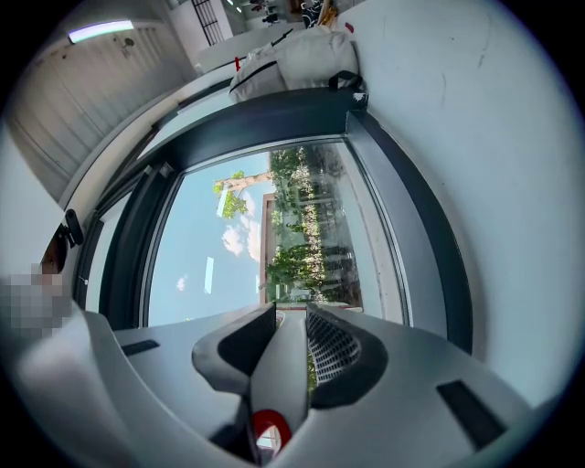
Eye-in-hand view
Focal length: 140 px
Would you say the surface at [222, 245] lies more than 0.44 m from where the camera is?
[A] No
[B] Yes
[A] No
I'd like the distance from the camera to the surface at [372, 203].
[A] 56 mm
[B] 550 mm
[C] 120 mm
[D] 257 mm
[D] 257 mm
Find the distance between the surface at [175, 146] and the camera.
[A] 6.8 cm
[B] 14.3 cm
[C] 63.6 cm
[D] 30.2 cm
[D] 30.2 cm
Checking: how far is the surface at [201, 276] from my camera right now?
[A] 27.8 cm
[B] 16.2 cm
[A] 27.8 cm
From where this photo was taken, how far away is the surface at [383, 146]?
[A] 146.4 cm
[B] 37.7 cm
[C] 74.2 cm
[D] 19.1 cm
[D] 19.1 cm
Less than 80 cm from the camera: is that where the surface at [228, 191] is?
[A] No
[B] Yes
[B] Yes
